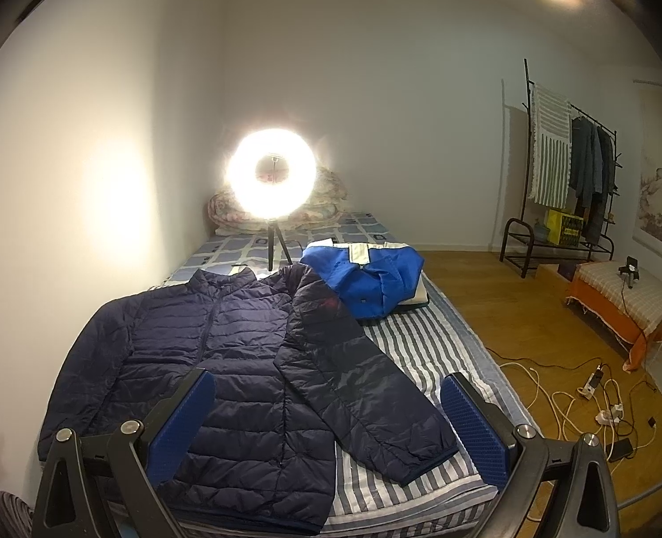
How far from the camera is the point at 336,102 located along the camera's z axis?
1.642 m

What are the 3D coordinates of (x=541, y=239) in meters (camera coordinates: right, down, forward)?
(1.636, -0.260, 1.656)

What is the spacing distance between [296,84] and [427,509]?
2.104 meters

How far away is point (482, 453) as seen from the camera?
72 millimetres

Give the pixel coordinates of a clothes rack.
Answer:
[527, 146]

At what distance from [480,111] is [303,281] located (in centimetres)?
204.7

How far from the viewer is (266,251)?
1.148 metres

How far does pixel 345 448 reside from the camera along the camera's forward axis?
1.101 ft

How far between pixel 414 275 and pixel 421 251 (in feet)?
4.972

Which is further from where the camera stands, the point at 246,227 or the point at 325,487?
the point at 246,227

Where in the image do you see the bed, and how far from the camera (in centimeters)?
(417, 338), 58.9 centimeters

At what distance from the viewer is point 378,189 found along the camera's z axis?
6.274ft

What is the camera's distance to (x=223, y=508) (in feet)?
0.739

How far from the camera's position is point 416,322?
64.6cm

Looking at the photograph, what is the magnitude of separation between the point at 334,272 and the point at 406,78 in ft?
5.697

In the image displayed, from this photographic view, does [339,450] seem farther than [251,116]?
No

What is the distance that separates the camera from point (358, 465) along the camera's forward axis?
314 mm

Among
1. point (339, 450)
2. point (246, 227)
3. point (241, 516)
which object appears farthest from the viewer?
point (246, 227)

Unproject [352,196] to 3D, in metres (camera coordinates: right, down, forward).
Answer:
(0.158, -0.519, 1.923)
